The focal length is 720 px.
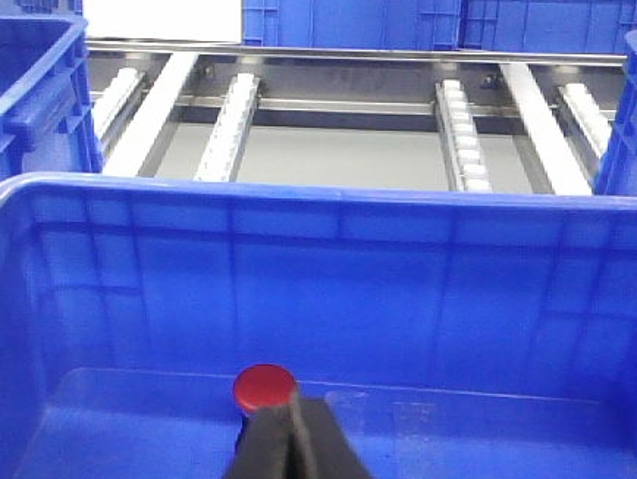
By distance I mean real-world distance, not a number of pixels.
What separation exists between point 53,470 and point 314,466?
0.421 metres

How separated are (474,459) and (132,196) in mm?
280

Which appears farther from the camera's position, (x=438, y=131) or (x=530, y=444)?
(x=438, y=131)

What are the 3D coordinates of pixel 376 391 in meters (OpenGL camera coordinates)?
(0.042, -0.110, -0.524)

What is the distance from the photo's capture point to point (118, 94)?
100.4 cm

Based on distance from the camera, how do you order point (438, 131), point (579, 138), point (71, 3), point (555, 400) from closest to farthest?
point (555, 400) → point (579, 138) → point (438, 131) → point (71, 3)

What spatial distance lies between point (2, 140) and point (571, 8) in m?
1.576

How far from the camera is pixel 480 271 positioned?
0.466 meters

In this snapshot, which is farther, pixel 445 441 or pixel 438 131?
pixel 438 131

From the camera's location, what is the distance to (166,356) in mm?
522

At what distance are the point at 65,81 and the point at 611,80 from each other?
31.04 inches

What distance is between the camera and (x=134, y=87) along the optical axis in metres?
1.041

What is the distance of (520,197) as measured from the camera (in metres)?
0.450

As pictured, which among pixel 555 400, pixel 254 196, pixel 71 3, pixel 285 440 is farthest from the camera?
pixel 71 3

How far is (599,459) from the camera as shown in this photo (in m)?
0.484

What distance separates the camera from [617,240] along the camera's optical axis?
1.485ft

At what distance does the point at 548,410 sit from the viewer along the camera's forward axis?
0.516 metres

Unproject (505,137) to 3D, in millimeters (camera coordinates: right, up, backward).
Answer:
(258, 141, -1025)

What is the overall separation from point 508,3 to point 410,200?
4.838 feet

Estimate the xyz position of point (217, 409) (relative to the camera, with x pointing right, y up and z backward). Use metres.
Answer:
(-0.071, -0.120, -0.506)

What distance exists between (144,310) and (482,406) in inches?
9.74

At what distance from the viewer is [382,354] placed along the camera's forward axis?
20.02 inches

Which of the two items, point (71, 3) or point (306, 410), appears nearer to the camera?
point (306, 410)
